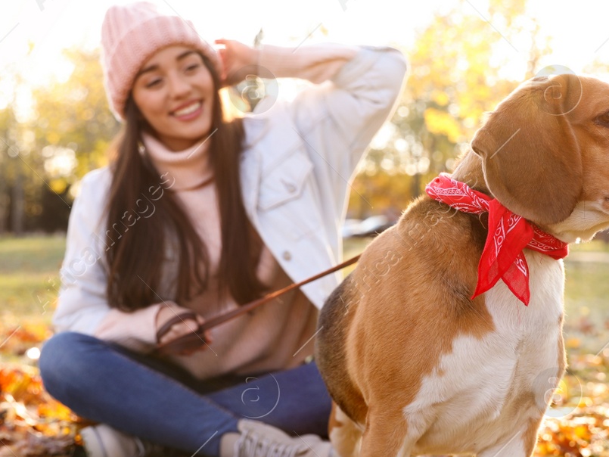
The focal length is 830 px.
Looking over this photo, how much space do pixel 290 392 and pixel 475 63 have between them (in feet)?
26.6

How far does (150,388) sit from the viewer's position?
3727 millimetres

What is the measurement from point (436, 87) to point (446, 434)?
11933mm

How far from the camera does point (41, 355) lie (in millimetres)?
3974

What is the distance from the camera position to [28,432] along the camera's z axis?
437 cm

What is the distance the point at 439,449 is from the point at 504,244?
687 mm

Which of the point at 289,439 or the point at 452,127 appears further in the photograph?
the point at 452,127

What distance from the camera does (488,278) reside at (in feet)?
7.29

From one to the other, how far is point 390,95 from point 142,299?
5.10 feet

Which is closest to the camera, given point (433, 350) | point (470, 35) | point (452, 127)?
point (433, 350)

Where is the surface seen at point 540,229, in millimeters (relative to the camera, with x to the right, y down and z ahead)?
(686, 3, 2348)

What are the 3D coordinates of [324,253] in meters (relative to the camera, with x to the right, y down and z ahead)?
(0.09, 0.11, 3.86)

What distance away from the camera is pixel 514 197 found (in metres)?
2.28

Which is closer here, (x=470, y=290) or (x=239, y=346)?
(x=470, y=290)

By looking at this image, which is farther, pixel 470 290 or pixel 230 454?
pixel 230 454

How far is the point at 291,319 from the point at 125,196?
0.99 meters

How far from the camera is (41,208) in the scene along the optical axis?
1688 inches

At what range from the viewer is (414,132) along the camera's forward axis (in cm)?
1730

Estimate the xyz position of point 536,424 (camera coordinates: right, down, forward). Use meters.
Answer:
(0.71, 0.60, 2.47)

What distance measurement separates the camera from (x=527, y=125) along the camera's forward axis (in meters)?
2.34

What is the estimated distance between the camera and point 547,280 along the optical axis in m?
2.38

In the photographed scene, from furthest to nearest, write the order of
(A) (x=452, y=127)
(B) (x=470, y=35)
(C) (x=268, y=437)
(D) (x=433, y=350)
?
(A) (x=452, y=127) → (B) (x=470, y=35) → (C) (x=268, y=437) → (D) (x=433, y=350)

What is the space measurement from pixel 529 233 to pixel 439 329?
14.8 inches
